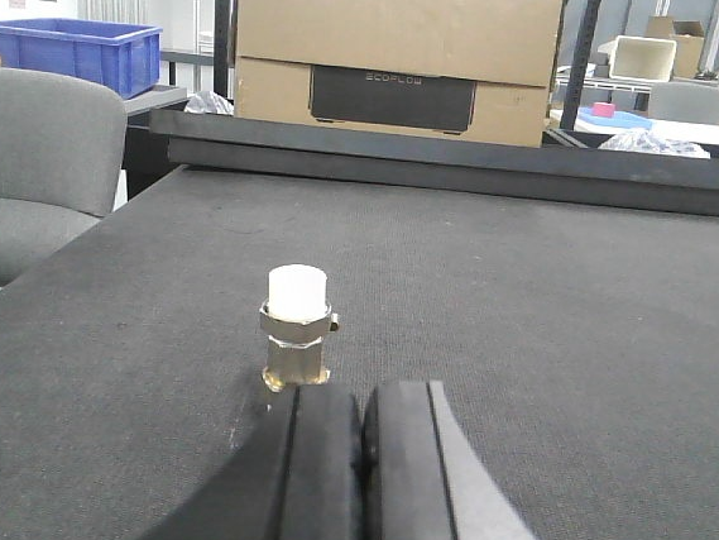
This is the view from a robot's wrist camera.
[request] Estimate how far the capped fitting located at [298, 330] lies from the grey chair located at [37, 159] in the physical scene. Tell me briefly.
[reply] About 97.4 cm, straight-line.
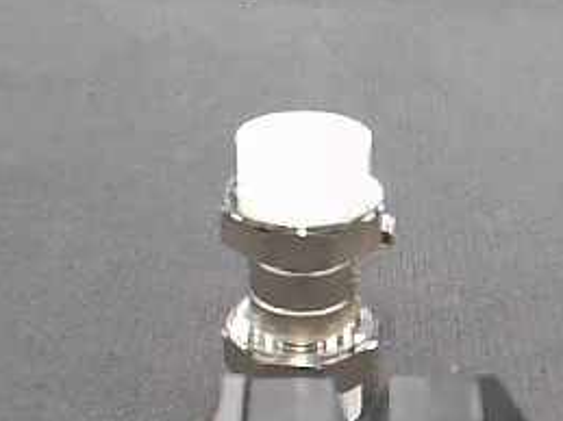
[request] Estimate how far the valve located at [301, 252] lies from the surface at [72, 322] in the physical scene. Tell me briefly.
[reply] About 13.8 cm, straight-line.
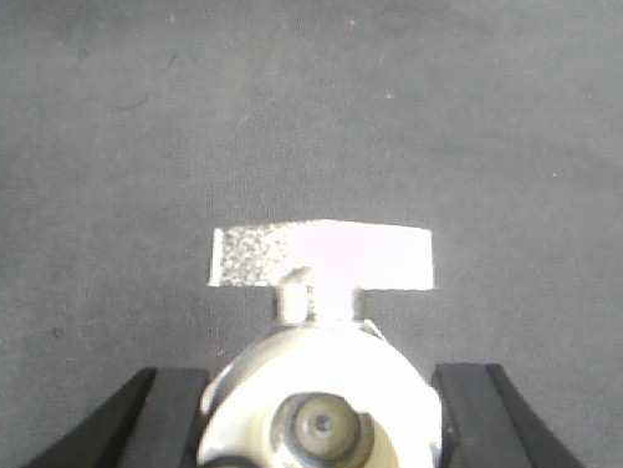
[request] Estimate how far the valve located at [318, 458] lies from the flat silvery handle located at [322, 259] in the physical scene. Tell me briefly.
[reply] About 3.6 cm, straight-line.
